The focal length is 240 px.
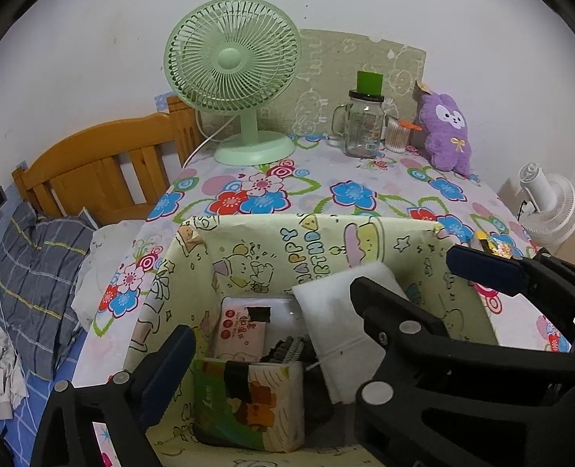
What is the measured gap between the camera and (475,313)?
10.8cm

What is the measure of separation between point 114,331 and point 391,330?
25.6 cm

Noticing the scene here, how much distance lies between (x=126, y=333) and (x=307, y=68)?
607 millimetres

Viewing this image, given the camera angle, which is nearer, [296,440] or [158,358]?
[158,358]

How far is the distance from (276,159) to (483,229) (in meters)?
0.403

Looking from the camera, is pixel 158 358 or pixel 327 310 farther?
pixel 327 310

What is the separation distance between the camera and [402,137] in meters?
0.501

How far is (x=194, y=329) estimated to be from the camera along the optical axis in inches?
5.86

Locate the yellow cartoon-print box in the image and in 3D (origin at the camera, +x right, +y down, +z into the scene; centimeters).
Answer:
[326,236], at (2.7, 0.2, 16.7)

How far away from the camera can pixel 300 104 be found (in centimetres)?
54.2

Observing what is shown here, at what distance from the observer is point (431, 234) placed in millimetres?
162

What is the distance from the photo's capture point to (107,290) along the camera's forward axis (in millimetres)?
232

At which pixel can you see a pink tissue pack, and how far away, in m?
(239, 331), 0.183 m

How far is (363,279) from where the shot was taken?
0.103 m

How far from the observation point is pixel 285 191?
0.378m

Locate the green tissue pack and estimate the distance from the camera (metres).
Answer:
(246, 402), 0.110 metres

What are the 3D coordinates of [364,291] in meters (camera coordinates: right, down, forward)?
(0.033, 0.025, 0.100)

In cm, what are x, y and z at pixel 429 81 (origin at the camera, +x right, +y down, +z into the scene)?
(36.1, -40.7, 46.2)

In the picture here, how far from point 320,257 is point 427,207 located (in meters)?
0.277

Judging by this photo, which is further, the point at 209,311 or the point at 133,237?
the point at 133,237
